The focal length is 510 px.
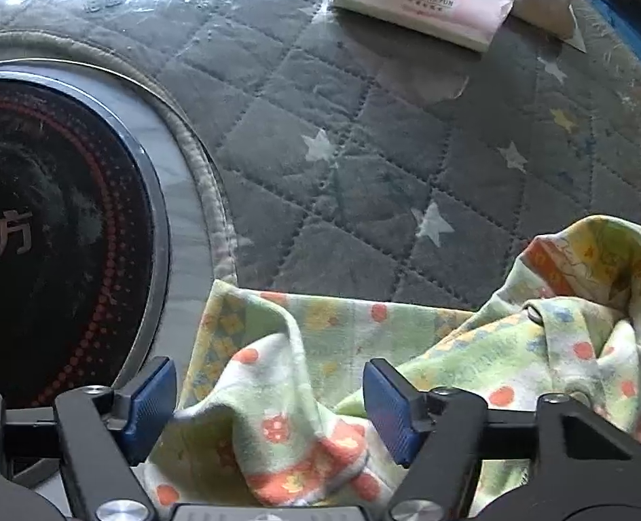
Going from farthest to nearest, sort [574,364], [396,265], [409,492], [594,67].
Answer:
[594,67] > [396,265] > [574,364] > [409,492]

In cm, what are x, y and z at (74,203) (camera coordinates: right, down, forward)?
(-11.7, -2.7, 22.1)

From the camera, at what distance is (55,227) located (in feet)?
0.700

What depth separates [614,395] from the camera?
0.174 metres

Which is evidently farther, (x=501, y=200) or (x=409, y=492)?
(x=501, y=200)

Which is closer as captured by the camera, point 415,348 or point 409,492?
point 409,492

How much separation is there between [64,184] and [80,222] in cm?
2.4

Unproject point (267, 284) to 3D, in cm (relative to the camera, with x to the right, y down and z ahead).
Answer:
(-2.3, 1.1, 22.3)

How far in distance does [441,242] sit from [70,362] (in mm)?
187

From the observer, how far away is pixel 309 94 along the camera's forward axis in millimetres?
281

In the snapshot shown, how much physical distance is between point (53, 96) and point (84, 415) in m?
0.224

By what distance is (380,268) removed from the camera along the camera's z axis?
24.1cm

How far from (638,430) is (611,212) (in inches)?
6.97

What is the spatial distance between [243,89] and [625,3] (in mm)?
1508

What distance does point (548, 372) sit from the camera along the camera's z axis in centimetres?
17.0

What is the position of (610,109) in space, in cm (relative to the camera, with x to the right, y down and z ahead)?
(24.8, -12.3, 36.3)

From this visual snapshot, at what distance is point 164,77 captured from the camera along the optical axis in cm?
26.2

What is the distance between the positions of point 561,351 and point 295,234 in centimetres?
13.0

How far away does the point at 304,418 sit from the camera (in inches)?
5.42

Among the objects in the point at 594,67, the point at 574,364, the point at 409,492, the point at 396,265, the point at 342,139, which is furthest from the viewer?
the point at 594,67

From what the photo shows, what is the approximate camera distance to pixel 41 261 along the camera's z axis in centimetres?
20.5

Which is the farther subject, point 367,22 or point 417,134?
point 367,22

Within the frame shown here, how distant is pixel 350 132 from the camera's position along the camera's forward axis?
274mm
